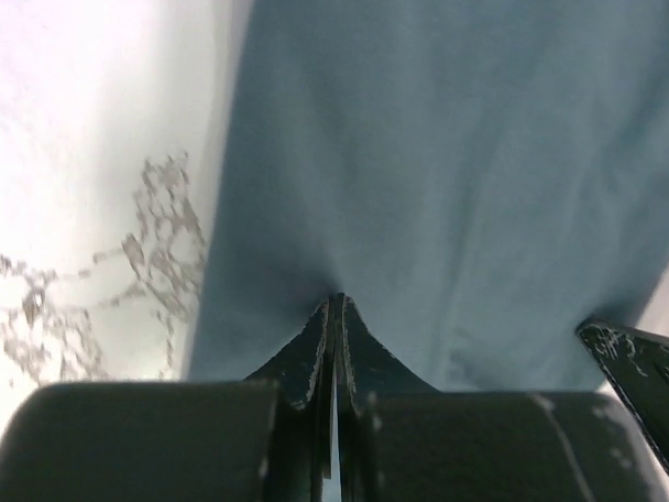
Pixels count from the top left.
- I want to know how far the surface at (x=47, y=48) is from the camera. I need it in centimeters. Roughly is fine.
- It's 10 cm away.
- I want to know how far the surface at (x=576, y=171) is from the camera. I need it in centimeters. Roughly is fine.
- It's 18 cm away.
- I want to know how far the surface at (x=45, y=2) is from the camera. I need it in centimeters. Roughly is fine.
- It's 9 cm away.
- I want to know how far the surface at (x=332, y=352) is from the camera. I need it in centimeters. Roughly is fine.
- It's 10 cm away.
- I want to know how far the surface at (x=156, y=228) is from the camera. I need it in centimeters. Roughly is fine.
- It's 12 cm away.
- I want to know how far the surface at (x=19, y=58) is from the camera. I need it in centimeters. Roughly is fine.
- It's 10 cm away.
